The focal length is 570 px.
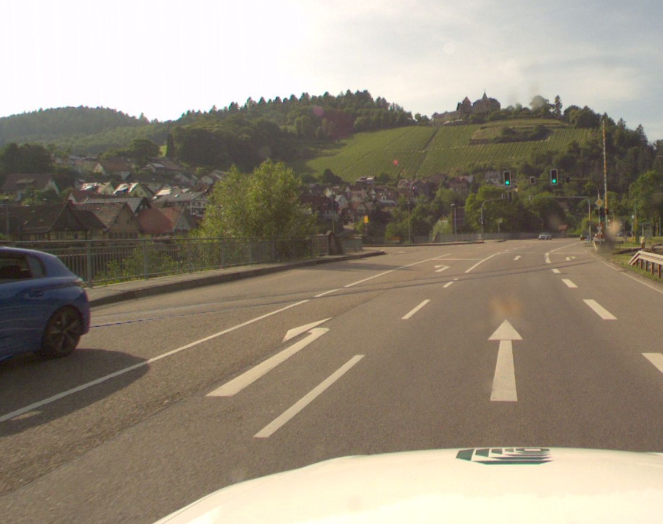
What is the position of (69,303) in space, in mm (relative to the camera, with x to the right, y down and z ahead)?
(-3085, 486, 8475)

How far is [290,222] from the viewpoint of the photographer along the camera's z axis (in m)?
29.4

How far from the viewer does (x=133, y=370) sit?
755 cm

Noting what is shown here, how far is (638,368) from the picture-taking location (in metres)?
5.93

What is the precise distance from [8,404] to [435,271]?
19284 mm

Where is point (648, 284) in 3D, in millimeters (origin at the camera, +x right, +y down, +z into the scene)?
(9715, 739, 15833)

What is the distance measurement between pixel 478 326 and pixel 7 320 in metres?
6.08

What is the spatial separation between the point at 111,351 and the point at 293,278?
12.8 metres

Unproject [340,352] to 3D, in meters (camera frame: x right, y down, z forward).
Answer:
(0.20, 1.17, 7.90)

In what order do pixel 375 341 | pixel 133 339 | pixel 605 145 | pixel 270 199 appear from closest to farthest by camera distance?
pixel 375 341 → pixel 133 339 → pixel 270 199 → pixel 605 145

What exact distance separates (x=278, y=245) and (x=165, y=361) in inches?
802

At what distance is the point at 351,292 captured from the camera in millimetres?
15909

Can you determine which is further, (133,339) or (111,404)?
(133,339)

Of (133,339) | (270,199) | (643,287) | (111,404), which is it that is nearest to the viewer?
(111,404)

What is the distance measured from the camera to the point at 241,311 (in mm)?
12716

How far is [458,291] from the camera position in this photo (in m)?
15.1

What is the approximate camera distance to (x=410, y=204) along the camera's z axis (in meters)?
64.9

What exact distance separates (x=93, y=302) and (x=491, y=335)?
17.9 ft

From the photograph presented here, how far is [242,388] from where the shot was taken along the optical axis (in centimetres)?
634

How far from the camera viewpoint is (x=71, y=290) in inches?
336

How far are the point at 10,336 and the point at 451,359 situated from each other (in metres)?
4.88

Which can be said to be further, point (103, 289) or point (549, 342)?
point (103, 289)

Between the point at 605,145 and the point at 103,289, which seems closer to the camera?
the point at 103,289
